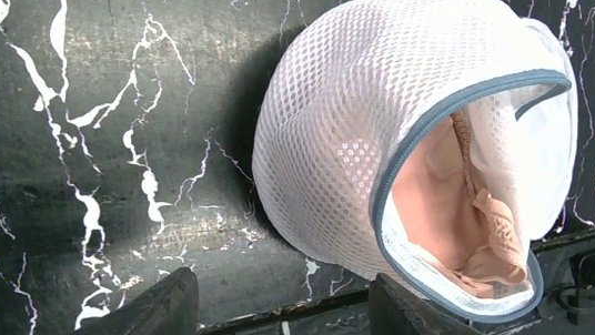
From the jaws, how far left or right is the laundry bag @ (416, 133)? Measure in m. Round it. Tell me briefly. About 0.05m right.
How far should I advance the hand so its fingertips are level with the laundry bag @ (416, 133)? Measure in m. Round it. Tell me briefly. About 0.05m.
